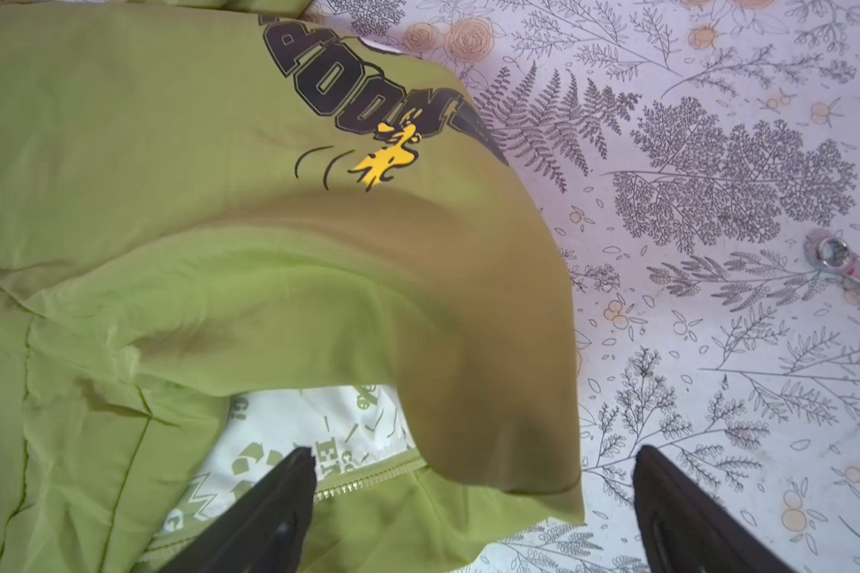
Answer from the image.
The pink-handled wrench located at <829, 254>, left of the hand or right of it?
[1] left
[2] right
2
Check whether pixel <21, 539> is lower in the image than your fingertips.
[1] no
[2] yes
2
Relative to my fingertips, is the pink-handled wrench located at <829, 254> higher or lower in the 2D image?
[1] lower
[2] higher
2
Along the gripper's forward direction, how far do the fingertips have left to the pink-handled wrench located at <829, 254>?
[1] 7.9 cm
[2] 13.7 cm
2
